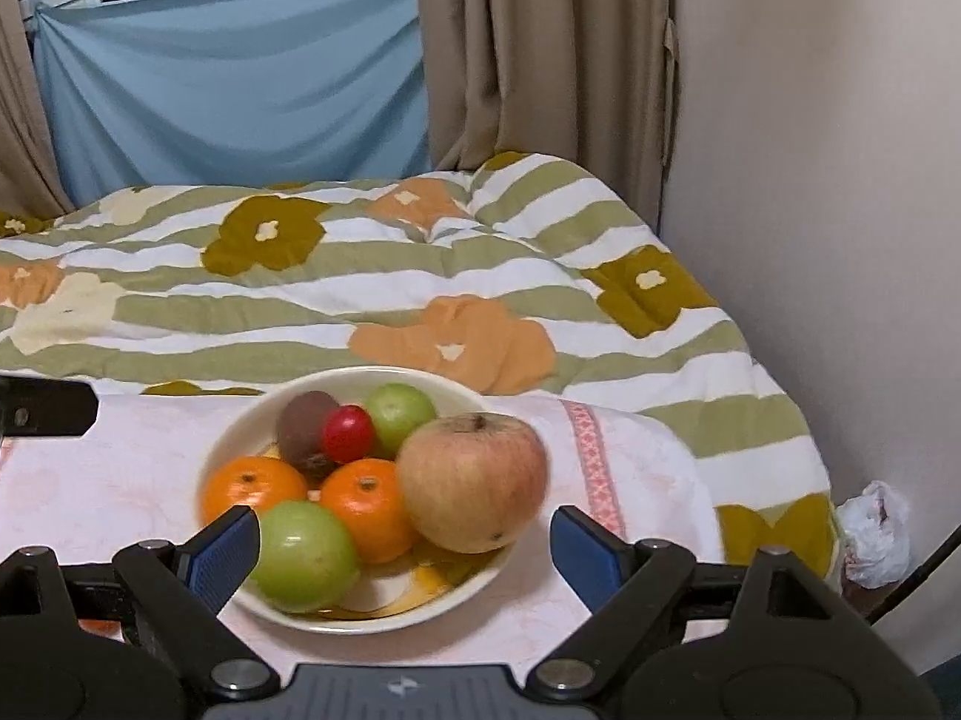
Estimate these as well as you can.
In the camera view, does sliding the green fruit at (308, 564) toward the large apple at (472, 474) mean moving it right or left? Answer in JSON.
=> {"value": "right"}
Left or right: which direction should I push the green fruit at (308, 564) to widen its gap from the photo's centre line? Answer in JSON.
=> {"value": "left"}
